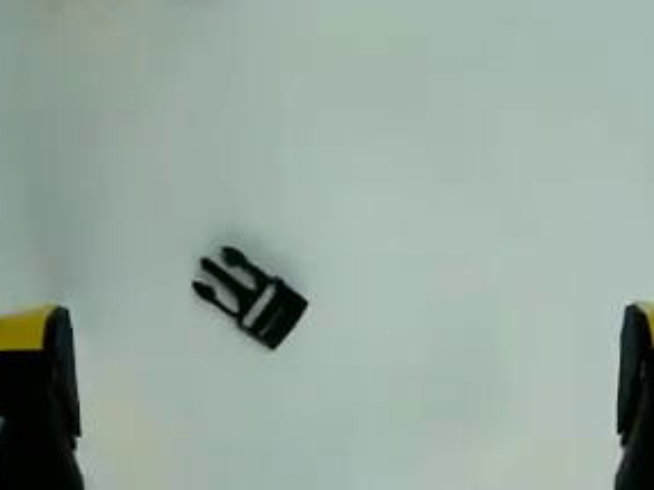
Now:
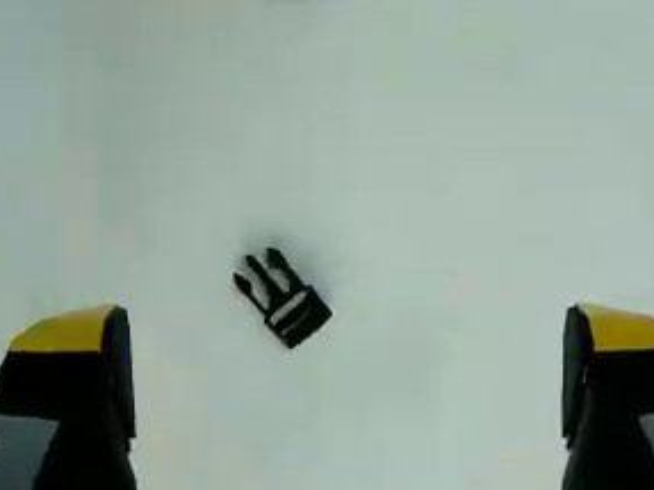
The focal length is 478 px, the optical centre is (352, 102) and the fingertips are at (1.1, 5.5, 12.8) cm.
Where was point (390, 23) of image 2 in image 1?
[295, 11]
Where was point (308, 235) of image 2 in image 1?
[264, 231]
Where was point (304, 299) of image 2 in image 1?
[274, 294]
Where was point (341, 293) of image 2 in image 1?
[312, 283]
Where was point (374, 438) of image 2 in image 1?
[388, 430]
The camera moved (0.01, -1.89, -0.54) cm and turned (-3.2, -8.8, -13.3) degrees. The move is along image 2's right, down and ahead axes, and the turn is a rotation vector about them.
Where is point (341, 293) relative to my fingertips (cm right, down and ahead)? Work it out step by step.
Match in image 1: (312, 283)
Lens distortion: too large to triangulate
Depth ~ 15.6 cm
Right of the camera ~ -0.4 cm
Down from the camera ~ 6.6 cm
Offset = (right, down, depth) - fingertips = (-0.4, 6.6, 15.6) - (1.1, 5.5, 12.8) = (-1.5, 1.1, 2.8) cm
Between the fingers? no
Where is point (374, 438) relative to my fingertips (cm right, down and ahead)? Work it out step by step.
Match in image 1: (388, 430)
Lens distortion: too large to triangulate
Depth ~ 13.6 cm
Right of the camera ~ 0.8 cm
Down from the camera ~ 11.7 cm
Offset = (right, down, depth) - fingertips = (0.8, 11.7, 13.6) - (1.1, 5.5, 12.8) = (-0.3, 6.2, 0.8) cm
Between the fingers? no
